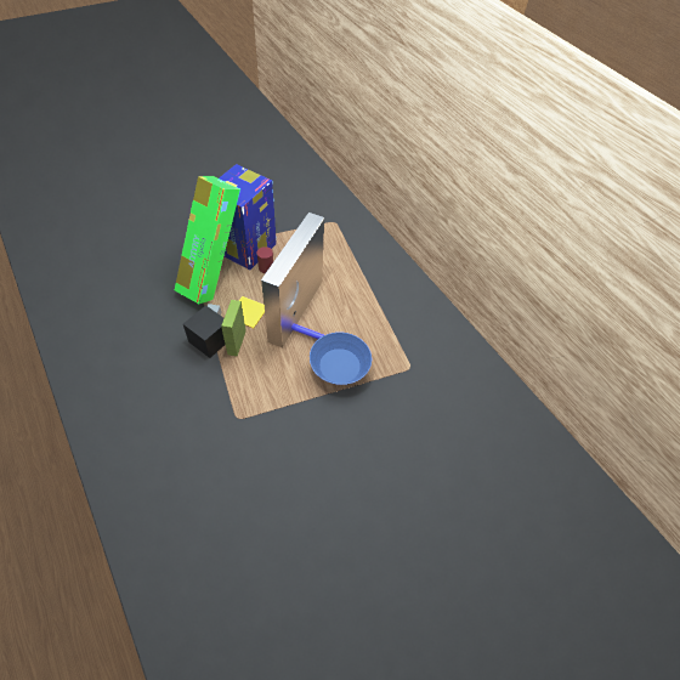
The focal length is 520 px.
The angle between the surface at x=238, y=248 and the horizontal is 90 degrees.
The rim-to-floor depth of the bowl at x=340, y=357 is 2.3 cm.
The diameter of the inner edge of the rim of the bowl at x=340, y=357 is 9.4 cm.
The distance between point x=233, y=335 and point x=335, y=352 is 16.5 cm.
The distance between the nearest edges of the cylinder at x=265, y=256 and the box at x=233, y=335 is 13.1 cm.
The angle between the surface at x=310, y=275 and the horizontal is 90 degrees.
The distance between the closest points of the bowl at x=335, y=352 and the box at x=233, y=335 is 11.6 cm.
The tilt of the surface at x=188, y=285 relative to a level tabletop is 58 degrees.
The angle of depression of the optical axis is 54 degrees.
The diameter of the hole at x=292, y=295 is 4.6 cm.
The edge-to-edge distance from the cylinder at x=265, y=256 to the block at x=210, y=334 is 14.0 cm.
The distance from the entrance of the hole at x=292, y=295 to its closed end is 0.3 cm.
